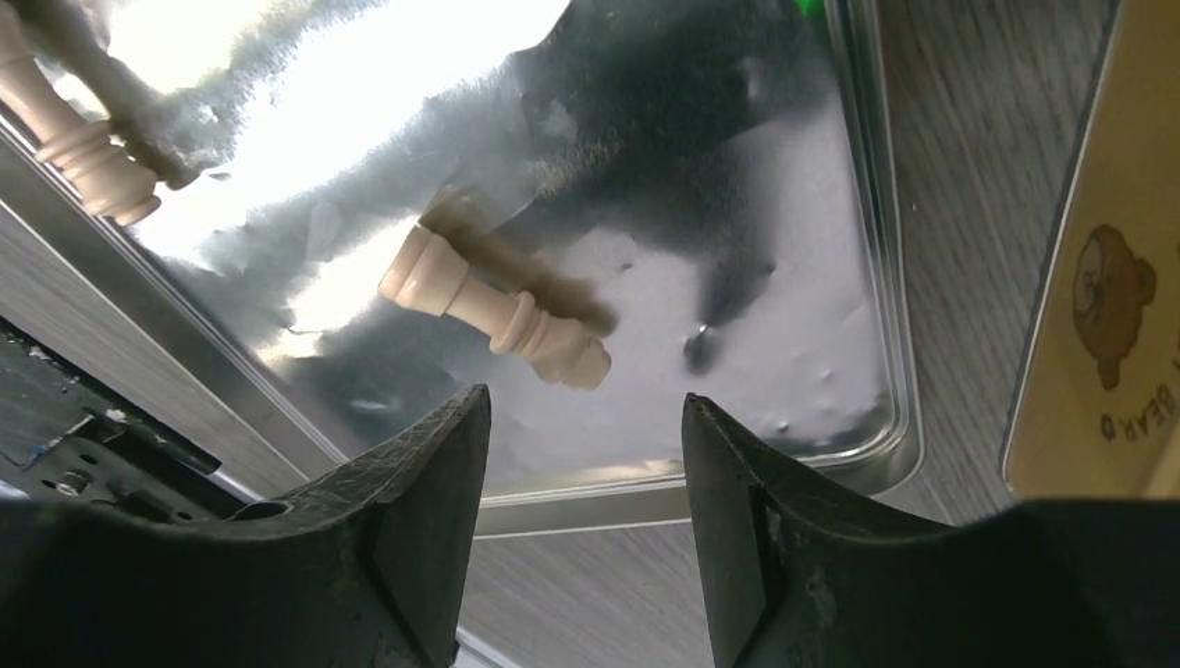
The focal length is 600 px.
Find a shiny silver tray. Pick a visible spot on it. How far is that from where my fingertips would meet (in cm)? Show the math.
Where the fingertips would meet: at (580, 404), depth ~ 14.9 cm
Shiny silver tray: at (661, 128), depth ~ 11.4 cm
Forward = object depth - fingertip depth = 11.4 - 14.9 = -3.5 cm
Right of the fingertips ~ 1.6 cm
Down from the fingertips ~ -5.6 cm
Total distance = sqrt(forward**2 + right**2 + down**2) = sqrt((-3.5)**2 + 1.6**2 + (-5.6)**2) = 6.8 cm
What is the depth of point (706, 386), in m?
0.158
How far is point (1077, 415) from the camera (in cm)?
11.5
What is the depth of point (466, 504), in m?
0.122
